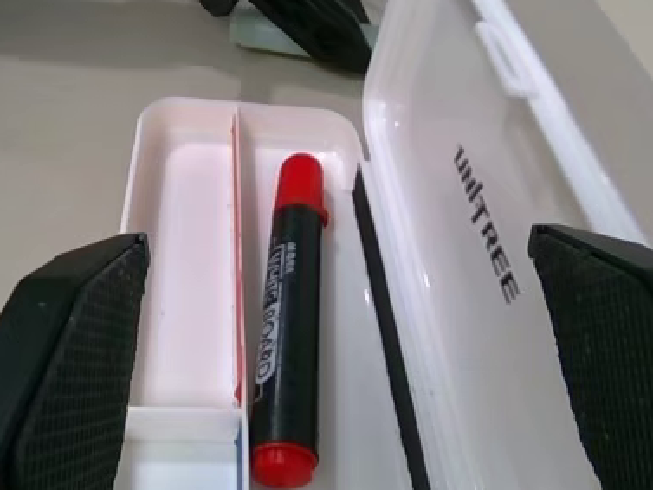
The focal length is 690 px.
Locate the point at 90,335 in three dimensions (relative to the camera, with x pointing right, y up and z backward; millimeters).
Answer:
(-26, -10, -75)

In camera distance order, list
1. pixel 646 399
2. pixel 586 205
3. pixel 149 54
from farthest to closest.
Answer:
1. pixel 149 54
2. pixel 586 205
3. pixel 646 399

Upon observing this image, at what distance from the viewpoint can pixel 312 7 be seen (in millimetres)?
297

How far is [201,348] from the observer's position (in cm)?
20.9

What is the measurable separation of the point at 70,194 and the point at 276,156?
0.261 feet

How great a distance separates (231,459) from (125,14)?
236 millimetres

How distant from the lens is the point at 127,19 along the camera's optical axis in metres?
0.325

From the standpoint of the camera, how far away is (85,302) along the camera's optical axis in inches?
2.90

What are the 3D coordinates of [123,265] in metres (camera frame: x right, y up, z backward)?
(-0.027, -0.003, -0.090)

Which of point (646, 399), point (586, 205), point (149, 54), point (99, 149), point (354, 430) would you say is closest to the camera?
point (646, 399)

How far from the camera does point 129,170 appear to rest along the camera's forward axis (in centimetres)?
25.3

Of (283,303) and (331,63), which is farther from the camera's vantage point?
(331,63)

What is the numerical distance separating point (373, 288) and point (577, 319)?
14.0cm

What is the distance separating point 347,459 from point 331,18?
0.192 m

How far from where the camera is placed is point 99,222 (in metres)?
0.233

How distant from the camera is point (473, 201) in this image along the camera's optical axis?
0.601 ft

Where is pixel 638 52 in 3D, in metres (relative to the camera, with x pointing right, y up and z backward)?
(0.182, 0.113, -0.404)

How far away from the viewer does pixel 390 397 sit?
20.8 centimetres

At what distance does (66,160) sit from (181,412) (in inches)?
4.83

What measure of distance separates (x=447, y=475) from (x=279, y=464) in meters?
0.042

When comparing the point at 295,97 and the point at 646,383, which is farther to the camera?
the point at 295,97

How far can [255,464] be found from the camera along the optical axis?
0.176 m

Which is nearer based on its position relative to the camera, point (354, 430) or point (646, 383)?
point (646, 383)
